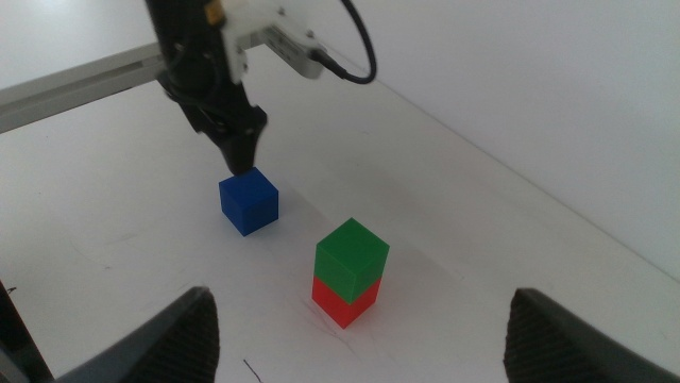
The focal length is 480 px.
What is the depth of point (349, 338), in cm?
49.4
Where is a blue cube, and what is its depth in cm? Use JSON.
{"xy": [249, 195], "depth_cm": 54.3}
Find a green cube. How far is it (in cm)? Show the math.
Pixel: (353, 250)
Edges: (327, 286), (372, 233)
Size in the image = sqrt((372 - 327)^2 + (286 - 233)^2) = 70 px
True size ≈ 6.8 cm
Depth = focal length * true size / size in the image = 480 * 6.8 / 70 = 46.6 cm
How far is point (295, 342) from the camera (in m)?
0.49
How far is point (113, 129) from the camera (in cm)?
67.5
